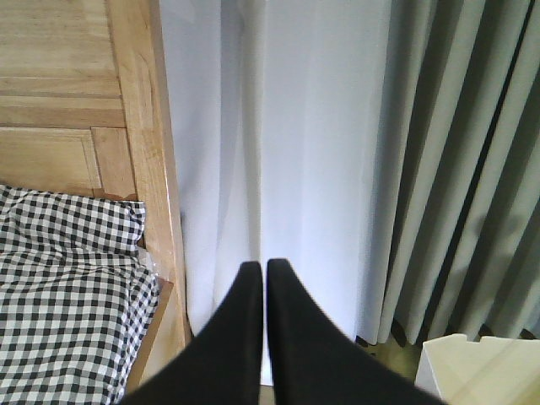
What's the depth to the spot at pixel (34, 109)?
73 centimeters
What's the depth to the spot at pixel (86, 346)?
59 centimeters
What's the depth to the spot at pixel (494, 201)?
104 centimeters
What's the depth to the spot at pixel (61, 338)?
60 centimeters
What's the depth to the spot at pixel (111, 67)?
69 centimeters
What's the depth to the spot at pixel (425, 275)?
109 centimeters
